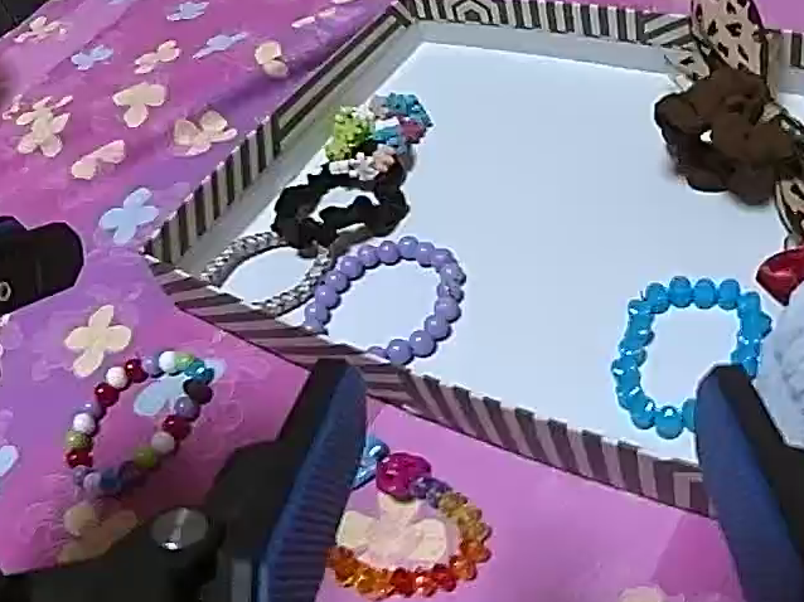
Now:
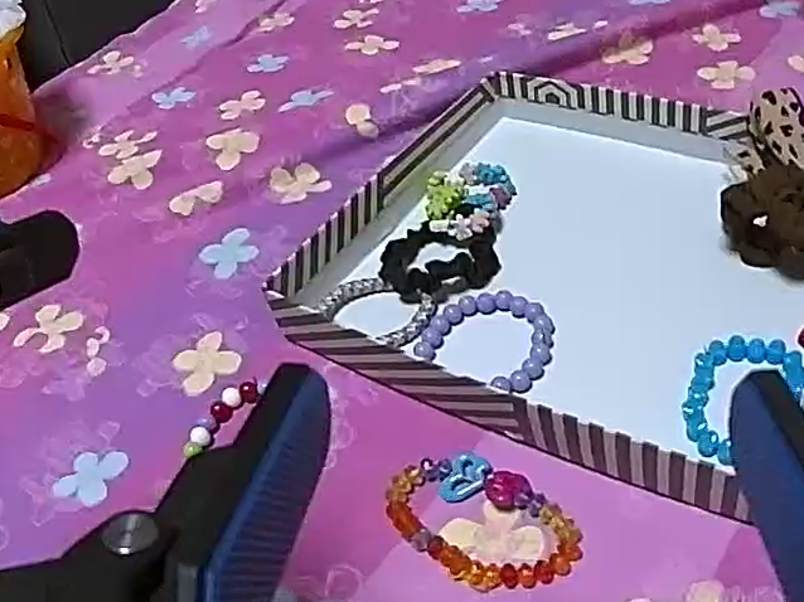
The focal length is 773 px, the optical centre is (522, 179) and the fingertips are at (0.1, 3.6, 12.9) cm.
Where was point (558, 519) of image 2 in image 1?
[462, 511]
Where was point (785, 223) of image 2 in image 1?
[733, 137]
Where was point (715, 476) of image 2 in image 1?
[641, 460]
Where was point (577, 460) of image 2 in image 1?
[484, 437]
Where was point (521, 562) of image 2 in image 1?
[417, 565]
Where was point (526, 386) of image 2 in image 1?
[427, 349]
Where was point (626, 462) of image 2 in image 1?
[536, 441]
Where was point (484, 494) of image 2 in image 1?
[376, 482]
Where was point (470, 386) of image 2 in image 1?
[358, 356]
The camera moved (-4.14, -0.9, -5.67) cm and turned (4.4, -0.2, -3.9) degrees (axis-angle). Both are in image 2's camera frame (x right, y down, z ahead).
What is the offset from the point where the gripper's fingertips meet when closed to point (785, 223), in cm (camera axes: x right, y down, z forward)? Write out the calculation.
Match in image 1: (733, 137)
Lens distortion: too large to triangulate
Estimated depth ≈ 35.9 cm
Right of the camera ≈ 12.8 cm
Down from the camera ≈ 2.1 cm
From the fingertips = (right, down, depth) − fingertips = (12.8, 2.1, 35.9) − (0.1, 3.6, 12.9) = (12.7, -1.5, 23.0) cm
Is that point where the fingertips would close? no
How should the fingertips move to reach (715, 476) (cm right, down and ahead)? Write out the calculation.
Match in image 1: (641, 460)
Lens distortion: too large to triangulate
Estimated depth ≈ 25.9 cm
Right of the camera ≈ 7.0 cm
Down from the camera ≈ 10.8 cm
From the fingertips = (right, down, depth) − fingertips = (7.0, 10.8, 25.9) − (0.1, 3.6, 12.9) = (6.9, 7.2, 13.0) cm
Is that point where the fingertips would close? no
